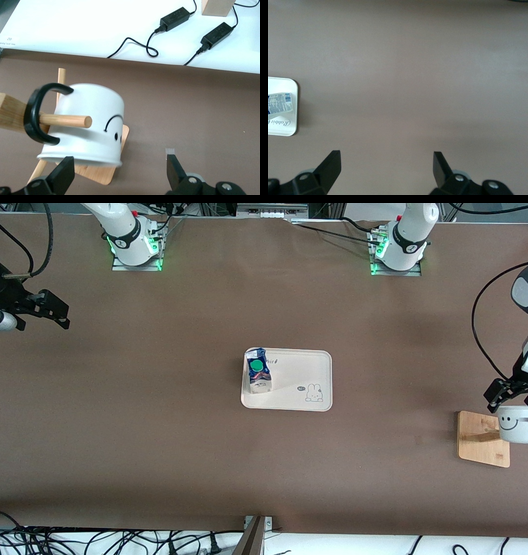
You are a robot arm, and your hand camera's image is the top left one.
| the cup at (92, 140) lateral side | left |
